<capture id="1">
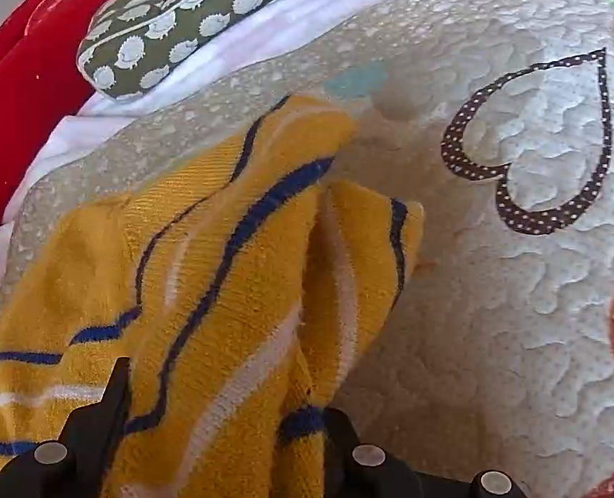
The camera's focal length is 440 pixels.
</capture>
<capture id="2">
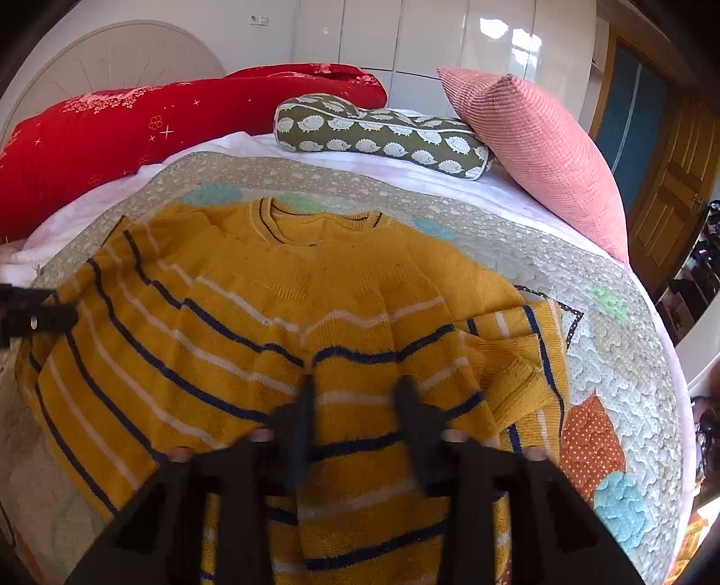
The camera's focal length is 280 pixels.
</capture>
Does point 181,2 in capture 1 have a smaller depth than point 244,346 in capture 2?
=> no
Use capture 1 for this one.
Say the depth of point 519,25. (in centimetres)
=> 25.5
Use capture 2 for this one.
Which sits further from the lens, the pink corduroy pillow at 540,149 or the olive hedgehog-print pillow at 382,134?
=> olive hedgehog-print pillow
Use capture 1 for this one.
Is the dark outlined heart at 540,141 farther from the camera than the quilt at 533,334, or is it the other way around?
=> dark outlined heart
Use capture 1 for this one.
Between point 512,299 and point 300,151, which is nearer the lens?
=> point 300,151
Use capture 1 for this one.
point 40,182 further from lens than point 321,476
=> yes
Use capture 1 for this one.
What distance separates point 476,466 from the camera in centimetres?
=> 15.8
